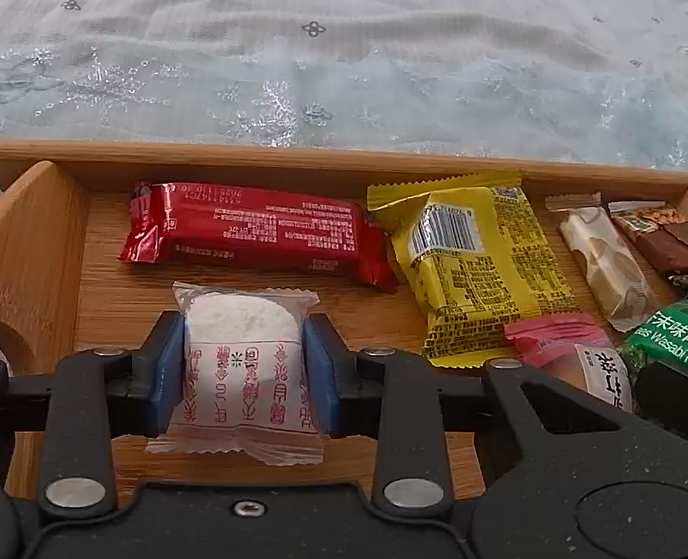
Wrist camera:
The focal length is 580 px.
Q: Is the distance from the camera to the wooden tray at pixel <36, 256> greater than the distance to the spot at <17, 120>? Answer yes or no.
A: no
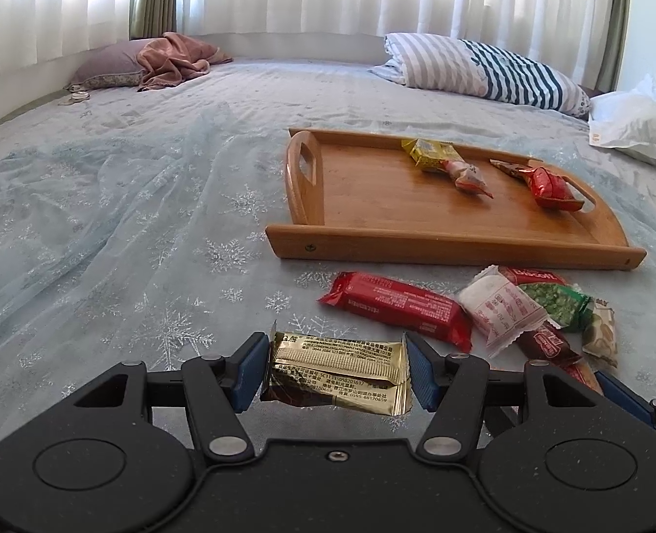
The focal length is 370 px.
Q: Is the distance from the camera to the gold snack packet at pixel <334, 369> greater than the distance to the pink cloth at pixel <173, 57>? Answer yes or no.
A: no
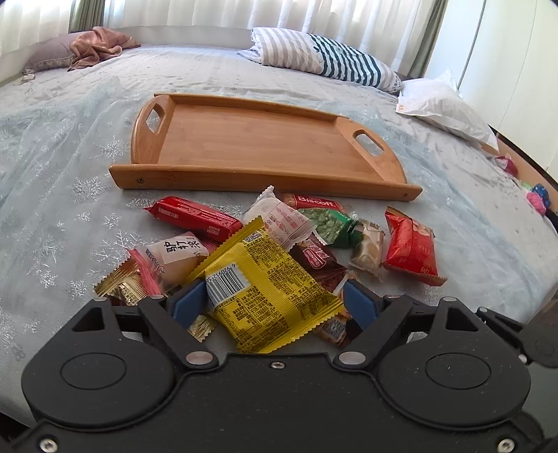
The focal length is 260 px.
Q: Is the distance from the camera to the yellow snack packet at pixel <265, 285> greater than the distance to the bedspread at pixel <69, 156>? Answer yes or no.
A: no
